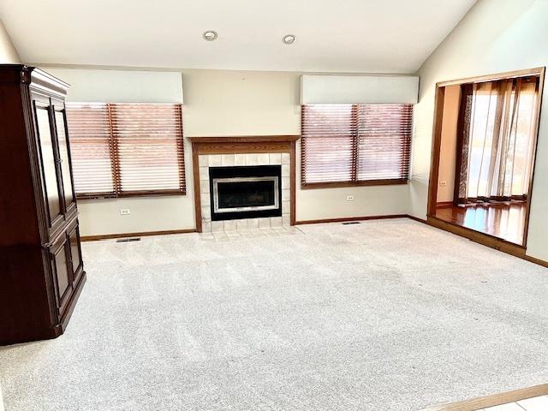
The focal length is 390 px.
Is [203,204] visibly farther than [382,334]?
Yes

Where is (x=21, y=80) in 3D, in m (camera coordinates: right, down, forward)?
(-1.69, -0.84, 2.62)

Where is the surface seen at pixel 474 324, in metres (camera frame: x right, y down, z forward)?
(1.58, 0.94, 3.08)

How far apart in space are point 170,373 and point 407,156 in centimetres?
544

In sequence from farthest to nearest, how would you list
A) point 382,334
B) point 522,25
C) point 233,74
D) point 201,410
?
point 233,74 > point 522,25 > point 382,334 > point 201,410

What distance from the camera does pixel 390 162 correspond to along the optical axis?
6605 millimetres

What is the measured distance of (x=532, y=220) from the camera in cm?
443

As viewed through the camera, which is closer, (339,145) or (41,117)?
(41,117)

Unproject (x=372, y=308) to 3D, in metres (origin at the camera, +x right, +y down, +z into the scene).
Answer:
(0.85, 0.89, 3.37)

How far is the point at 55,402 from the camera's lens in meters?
2.23

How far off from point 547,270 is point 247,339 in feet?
11.2

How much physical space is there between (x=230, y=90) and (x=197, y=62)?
0.60 meters

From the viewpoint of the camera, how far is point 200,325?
311cm

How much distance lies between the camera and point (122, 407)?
86.2 inches

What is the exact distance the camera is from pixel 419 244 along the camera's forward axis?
5.24 meters

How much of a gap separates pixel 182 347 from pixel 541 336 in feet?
8.64

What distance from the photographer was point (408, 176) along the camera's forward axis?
6.71m

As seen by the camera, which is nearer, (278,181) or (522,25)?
(522,25)

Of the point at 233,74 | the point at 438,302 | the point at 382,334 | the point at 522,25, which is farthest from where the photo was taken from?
the point at 233,74

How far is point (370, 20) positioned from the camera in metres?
5.13

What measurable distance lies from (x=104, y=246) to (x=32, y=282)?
8.29 feet

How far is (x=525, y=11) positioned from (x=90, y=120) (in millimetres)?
5509

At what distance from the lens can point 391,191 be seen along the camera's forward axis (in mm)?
6703
